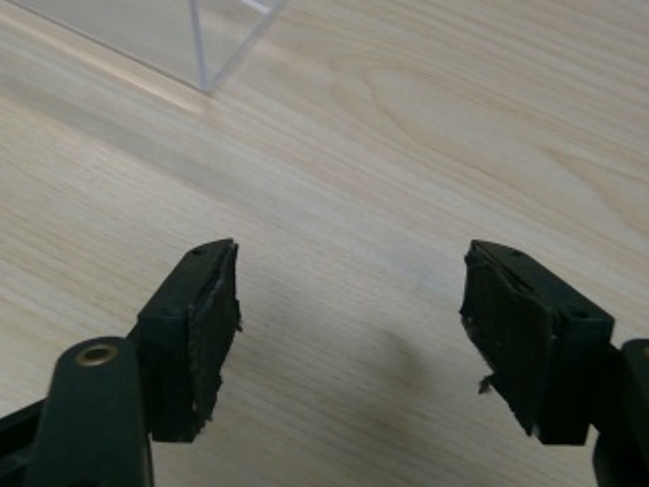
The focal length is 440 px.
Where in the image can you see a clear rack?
[177,31]

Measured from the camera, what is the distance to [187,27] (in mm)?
158

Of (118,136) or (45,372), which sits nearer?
(45,372)

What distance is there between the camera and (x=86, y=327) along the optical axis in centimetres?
11.4

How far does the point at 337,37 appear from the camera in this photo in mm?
170

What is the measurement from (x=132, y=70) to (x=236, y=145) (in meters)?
0.047

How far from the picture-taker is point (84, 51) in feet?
0.489

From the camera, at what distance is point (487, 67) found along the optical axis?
6.90 inches

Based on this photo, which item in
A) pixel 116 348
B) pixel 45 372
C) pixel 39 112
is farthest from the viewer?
pixel 39 112

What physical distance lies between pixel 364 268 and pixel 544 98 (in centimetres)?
10.6

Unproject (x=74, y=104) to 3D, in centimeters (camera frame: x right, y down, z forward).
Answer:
(-8.2, -4.5, 14.1)

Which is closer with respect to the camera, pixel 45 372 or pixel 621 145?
pixel 45 372

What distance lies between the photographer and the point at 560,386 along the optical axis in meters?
0.069

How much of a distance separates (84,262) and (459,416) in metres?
0.111

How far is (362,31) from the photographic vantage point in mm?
173

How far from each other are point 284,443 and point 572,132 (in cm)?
15.0

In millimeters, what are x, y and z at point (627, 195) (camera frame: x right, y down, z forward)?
(108, -17, 160)

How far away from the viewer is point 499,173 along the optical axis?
0.155m
